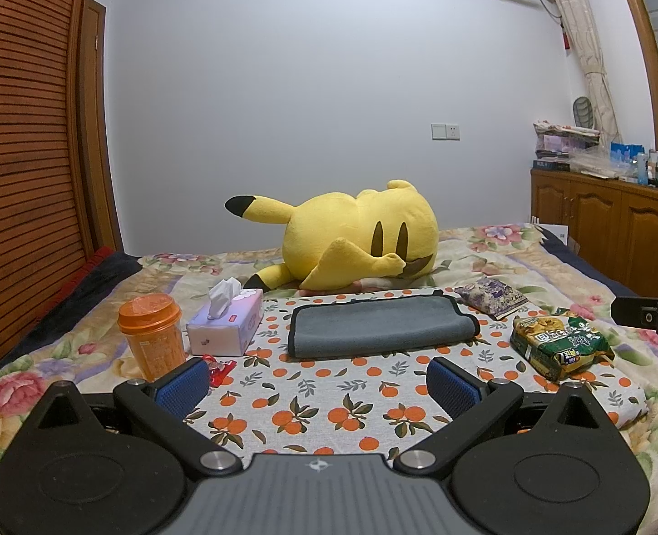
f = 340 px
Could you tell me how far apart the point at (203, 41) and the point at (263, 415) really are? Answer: Looks like 1962 millimetres.
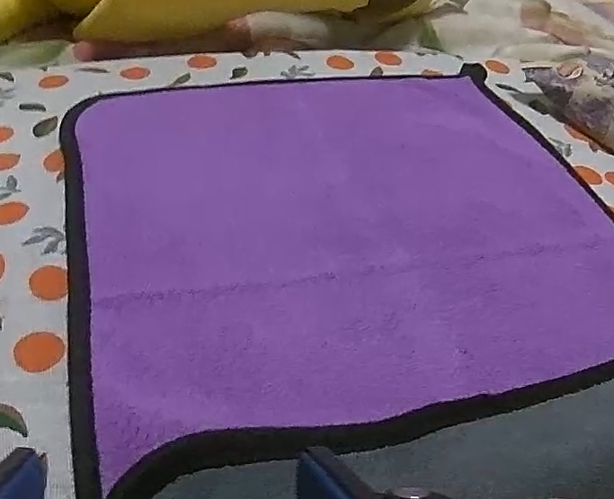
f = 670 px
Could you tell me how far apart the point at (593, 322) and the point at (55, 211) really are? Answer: Looks like 260 millimetres.
